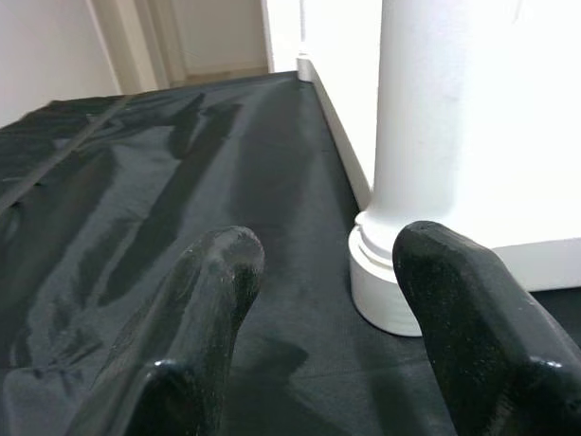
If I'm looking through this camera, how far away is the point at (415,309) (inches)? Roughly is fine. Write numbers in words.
Four inches
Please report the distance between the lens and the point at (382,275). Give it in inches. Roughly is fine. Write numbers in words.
Seven inches
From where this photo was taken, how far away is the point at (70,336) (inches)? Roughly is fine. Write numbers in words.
Eight inches
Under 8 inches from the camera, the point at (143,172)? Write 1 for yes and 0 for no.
0
